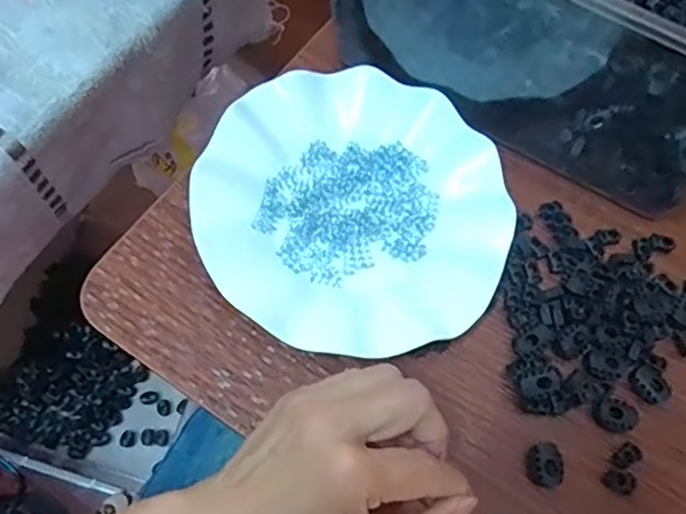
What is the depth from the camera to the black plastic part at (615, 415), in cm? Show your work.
Edge pixels: (592, 415), (639, 415)
Physical size across the line of sight ≈ 2.6 cm
Size in the image = 639 − 592 = 47 px
Focal length ≈ 600 px
Depth = focal length × physical size ÷ size in the image = 600 × 2.6 ÷ 47 = 33.2 cm
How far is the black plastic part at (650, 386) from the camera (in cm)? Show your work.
Edge pixels: (639, 366), (660, 403)
Physical size across the line of sight ≈ 2.4 cm
Size in the image = √((660 − 639)² + (403 − 366)²) = 43 px
Depth = focal length × physical size ÷ size in the image = 600 × 2.4 ÷ 43 = 33.5 cm
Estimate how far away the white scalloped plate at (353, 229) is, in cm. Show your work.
Edge pixels: (189, 210), (517, 212)
Physical size across the line of sight ≈ 19.8 cm
Size in the image = √((517 − 189)² + (212 − 210)²) = 328 px
Depth = focal length × physical size ÷ size in the image = 600 × 19.8 ÷ 328 = 36.2 cm
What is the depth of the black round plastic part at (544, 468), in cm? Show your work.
Edge pixels: (547, 441), (547, 489)
Physical size across the line of sight ≈ 2.5 cm
Size in the image = 489 − 441 = 48 px
Depth = focal length × physical size ÷ size in the image = 600 × 2.5 ÷ 48 = 31.2 cm
